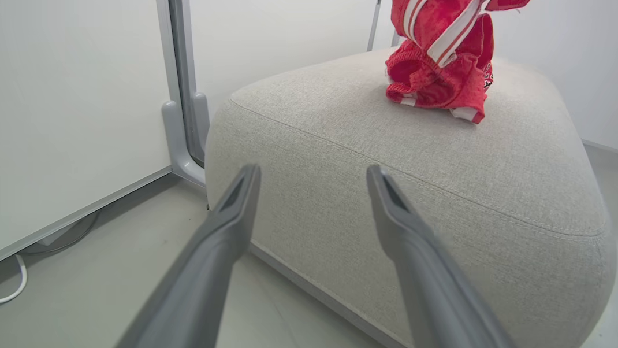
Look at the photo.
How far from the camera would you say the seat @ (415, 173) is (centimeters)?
29.4
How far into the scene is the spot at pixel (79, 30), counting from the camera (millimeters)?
439
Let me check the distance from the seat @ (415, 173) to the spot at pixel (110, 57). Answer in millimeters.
550
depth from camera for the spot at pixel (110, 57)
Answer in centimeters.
49.4
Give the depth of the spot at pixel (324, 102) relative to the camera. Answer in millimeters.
388
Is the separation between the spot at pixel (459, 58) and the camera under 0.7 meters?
yes
